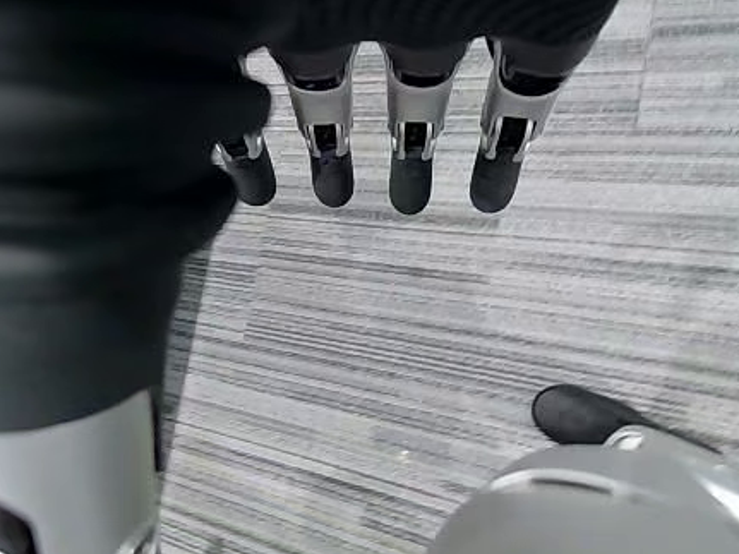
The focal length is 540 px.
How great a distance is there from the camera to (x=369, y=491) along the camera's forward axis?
0.615m

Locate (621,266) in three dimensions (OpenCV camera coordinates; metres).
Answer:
(0.262, -0.010, 0.568)

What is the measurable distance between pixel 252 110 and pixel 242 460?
2.222ft

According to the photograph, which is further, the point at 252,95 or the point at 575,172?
the point at 575,172

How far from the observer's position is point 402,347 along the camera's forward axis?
2.088ft

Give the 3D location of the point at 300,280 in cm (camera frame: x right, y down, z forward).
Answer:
(-8.9, 0.5, 70.6)

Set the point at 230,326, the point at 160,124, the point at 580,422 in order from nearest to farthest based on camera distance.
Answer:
1. the point at 160,124
2. the point at 580,422
3. the point at 230,326

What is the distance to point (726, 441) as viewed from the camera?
0.505 metres

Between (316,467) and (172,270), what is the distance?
2.036ft

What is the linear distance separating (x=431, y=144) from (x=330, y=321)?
1.665 ft

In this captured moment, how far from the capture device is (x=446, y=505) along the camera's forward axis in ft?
1.899

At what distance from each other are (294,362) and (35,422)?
0.635 metres

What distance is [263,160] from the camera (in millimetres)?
169

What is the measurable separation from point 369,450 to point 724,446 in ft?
1.183

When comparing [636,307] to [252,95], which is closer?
[252,95]

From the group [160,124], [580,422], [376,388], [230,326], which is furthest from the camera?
[230,326]

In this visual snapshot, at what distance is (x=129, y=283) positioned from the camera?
0.215 ft

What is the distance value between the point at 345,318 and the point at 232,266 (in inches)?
7.58

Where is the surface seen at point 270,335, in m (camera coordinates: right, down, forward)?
(-0.131, 0.077, 0.709)

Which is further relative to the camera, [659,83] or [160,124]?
[659,83]

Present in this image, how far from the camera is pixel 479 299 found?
615mm

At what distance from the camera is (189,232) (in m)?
0.072

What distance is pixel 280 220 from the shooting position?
2.419 ft
